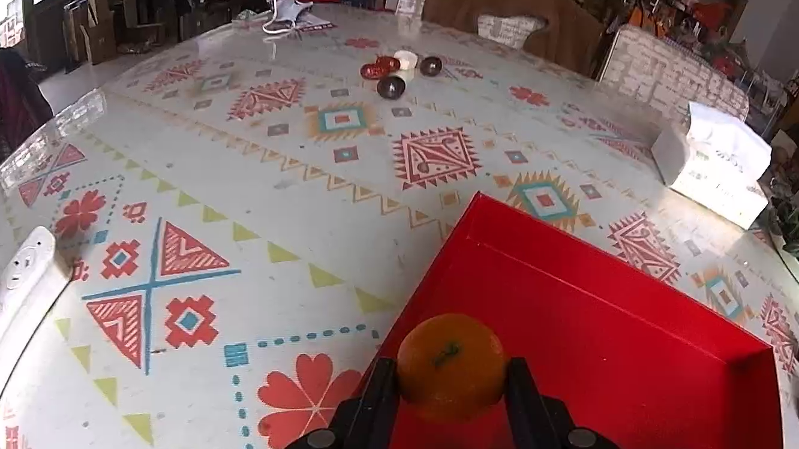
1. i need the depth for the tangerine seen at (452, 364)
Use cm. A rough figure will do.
Approximately 10 centimeters.
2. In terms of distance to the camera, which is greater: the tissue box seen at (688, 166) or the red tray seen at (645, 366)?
The tissue box is the farther one.
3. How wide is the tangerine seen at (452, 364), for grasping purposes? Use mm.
33 millimeters wide.
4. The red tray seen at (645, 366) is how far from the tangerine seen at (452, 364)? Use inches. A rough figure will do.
About 6 inches apart.
